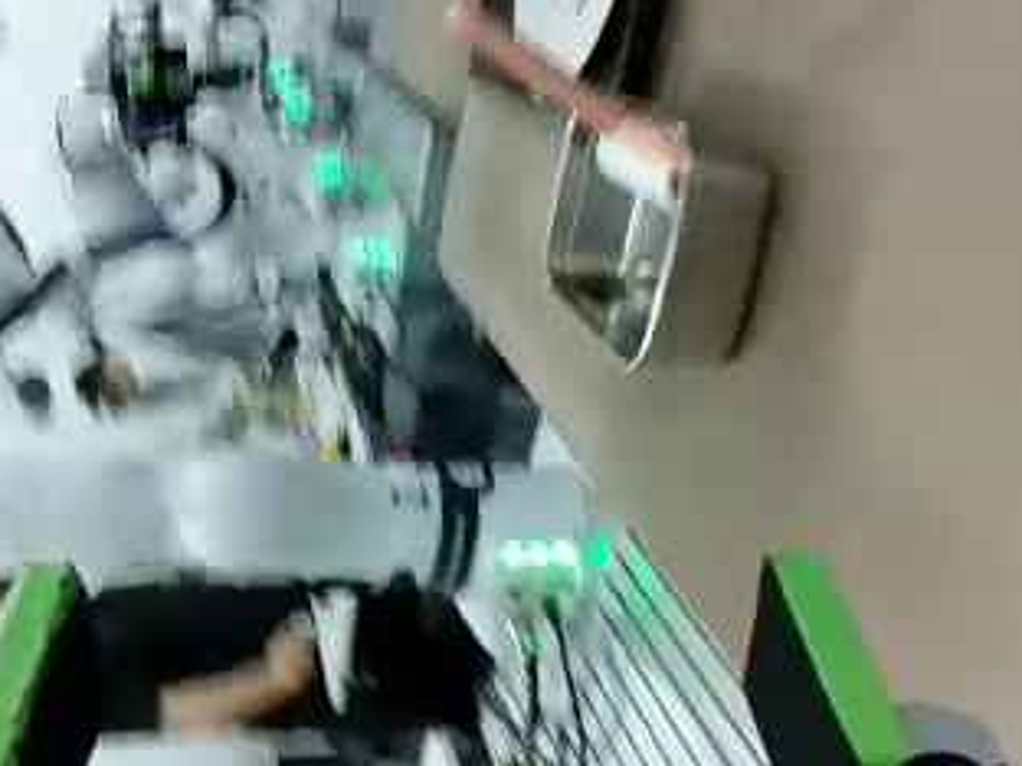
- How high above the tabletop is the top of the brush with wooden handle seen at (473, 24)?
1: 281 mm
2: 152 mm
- 2
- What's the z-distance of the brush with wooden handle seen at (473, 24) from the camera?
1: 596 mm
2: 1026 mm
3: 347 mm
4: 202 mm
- 1
